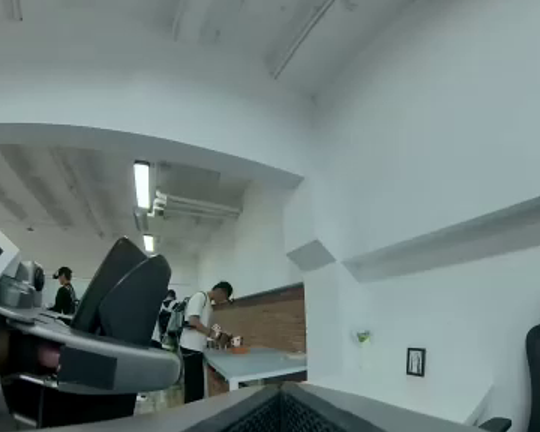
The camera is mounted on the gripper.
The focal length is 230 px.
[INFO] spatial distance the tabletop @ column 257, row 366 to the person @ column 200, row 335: 66 centimetres
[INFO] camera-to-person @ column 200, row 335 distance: 180 centimetres
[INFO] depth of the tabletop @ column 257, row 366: 143 centimetres
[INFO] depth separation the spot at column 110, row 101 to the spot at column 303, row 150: 54 centimetres
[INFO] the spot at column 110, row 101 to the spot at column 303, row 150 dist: 137 centimetres
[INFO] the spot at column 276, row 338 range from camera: 221 centimetres
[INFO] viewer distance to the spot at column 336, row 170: 162 centimetres
